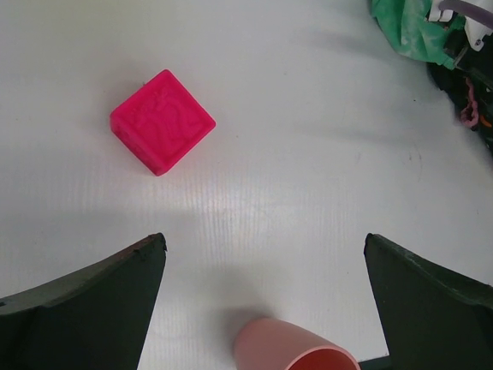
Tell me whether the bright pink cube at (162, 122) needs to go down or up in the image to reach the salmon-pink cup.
down
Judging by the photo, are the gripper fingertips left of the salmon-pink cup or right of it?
left
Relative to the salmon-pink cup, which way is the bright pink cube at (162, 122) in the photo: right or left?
left
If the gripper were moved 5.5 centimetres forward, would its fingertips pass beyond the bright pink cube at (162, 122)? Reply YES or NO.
NO
